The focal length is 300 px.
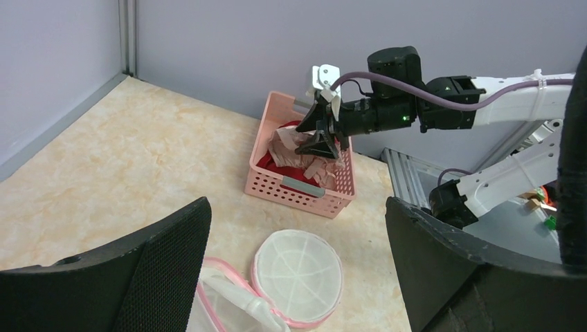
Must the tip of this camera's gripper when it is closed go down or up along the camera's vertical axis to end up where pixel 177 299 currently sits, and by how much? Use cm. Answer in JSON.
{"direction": "down", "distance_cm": 2.8}

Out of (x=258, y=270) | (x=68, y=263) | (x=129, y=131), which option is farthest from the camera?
(x=129, y=131)

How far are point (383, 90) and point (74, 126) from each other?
56.0 cm

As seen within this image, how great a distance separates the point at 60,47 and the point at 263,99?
0.437m

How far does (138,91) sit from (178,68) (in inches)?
5.10

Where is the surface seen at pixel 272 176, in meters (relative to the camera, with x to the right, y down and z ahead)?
(-0.045, 0.019, 0.525)

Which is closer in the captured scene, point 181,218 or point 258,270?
point 181,218

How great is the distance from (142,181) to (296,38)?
1.521ft

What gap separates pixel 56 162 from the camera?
1.611 feet

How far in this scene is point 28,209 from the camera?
42.5cm

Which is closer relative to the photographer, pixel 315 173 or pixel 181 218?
pixel 181 218

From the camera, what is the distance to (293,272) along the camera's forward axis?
0.500 meters

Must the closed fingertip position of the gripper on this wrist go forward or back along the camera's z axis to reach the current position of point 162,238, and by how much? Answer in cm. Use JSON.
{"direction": "back", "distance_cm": 5.4}

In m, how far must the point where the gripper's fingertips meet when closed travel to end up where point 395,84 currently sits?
0.317

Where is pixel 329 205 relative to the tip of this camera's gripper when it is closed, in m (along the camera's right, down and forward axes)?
(0.060, 0.058, 0.430)

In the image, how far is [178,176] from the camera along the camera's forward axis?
0.559m

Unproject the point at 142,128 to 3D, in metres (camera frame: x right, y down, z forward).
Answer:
(-0.320, -0.076, 0.613)

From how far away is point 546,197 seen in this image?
98.7 cm

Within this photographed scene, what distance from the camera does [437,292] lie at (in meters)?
0.093

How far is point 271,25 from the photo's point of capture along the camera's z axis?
691mm

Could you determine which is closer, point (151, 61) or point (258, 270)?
point (258, 270)

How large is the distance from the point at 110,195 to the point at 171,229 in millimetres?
464

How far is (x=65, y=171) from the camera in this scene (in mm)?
486

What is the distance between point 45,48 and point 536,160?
81.8cm

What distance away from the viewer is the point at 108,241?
43.2 cm

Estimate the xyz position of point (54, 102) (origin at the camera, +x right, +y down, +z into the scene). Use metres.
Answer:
(-0.447, -0.116, 0.542)

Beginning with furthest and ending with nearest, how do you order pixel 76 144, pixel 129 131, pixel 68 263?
pixel 129 131 > pixel 76 144 > pixel 68 263
